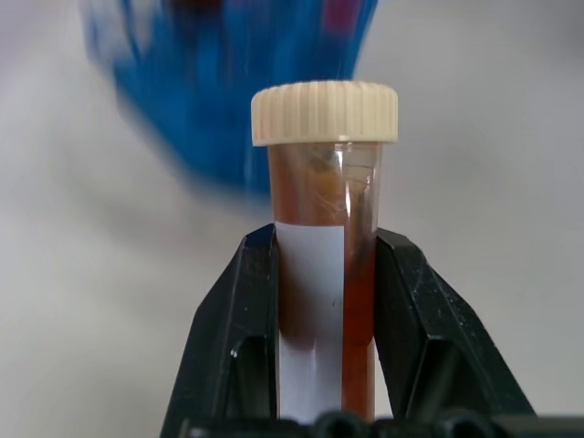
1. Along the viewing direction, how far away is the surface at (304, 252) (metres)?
0.078
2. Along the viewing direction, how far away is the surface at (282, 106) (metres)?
0.073
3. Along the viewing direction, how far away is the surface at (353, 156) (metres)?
0.074
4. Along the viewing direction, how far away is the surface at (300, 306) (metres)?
0.081
